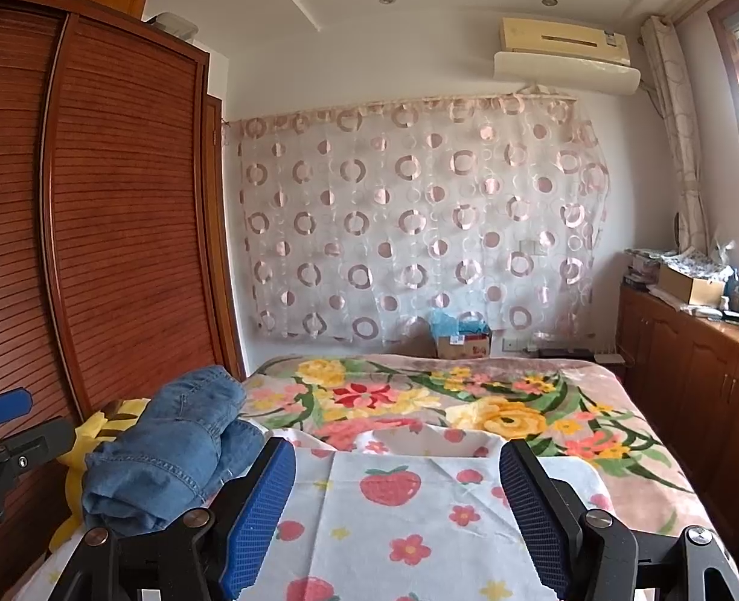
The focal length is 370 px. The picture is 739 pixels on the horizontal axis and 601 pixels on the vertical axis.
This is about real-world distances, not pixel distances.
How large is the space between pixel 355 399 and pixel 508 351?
1.233 meters

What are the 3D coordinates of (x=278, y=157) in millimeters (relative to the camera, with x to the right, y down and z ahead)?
(-570, -903, 2292)

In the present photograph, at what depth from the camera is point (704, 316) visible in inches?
49.57

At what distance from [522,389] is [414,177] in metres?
1.387

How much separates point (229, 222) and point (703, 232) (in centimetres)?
283.7

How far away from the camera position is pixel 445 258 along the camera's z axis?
7.282 feet

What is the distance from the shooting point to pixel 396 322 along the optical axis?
2.329 metres

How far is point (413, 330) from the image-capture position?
231.6 cm

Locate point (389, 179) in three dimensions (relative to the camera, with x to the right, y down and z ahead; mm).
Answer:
(109, -708, 2194)

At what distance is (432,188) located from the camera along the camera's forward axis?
216.3 cm

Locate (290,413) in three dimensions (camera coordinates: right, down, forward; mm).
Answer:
(-251, 349, 1174)

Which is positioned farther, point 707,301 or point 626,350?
point 626,350

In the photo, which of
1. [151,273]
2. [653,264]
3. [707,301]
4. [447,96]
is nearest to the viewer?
[151,273]

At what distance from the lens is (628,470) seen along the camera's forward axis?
710 millimetres

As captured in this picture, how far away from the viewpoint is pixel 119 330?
941mm

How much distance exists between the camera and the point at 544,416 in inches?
41.83

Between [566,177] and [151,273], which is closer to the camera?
[151,273]

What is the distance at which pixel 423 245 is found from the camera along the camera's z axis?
2229mm

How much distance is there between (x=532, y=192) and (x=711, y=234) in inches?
41.89

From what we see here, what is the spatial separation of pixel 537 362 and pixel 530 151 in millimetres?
1258

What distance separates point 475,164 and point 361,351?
131.7 centimetres

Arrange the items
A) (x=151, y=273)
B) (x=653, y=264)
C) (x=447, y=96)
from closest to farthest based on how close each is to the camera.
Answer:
(x=151, y=273) → (x=653, y=264) → (x=447, y=96)

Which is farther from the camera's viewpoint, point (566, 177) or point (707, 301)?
point (566, 177)
